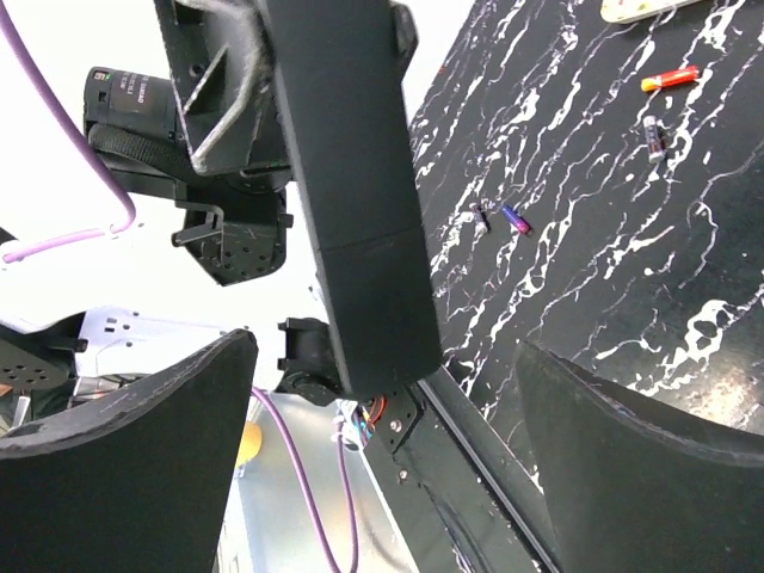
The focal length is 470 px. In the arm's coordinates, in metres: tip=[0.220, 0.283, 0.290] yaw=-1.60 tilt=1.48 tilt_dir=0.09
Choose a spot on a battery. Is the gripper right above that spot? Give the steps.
Battery: at (657, 154)
Going straight down, the gripper lands at: (732, 458)
Gap right in the image ≈ 0.033 m (measured in the arm's xy plane; from this camera angle, the point appears left of the landing spot)
Gap up in the image ≈ 0.231 m
Image right, in the arm's axes = (cos(yaw), sin(yaw)) = (cos(-1.60), sin(-1.60)) = (-0.029, -1.000)
Image up, in the arm's axes = (-sin(yaw), cos(yaw)) = (1.000, -0.029)
Move = gap right × image right + gap up × image up = 0.033 × (-0.029, -1.000) + 0.231 × (1.000, -0.029) = (0.230, -0.040) m
Target = tip + move = (0.220, 0.283) + (0.230, -0.040) = (0.450, 0.243) m
Distance to move = √(0.230² + (-0.040)²) = 0.233 m
Lined up (within 0.02 m)? 0.233 ≥ 0.02, so no
